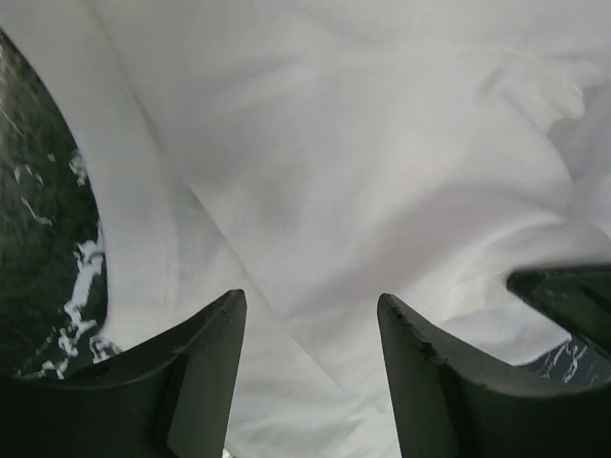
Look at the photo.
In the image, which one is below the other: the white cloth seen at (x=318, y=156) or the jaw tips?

The jaw tips.

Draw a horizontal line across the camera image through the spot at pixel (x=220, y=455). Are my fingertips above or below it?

Above.

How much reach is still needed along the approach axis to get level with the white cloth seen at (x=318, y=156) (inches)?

2.7in.

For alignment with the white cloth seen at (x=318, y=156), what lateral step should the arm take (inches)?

Right 0.1in.

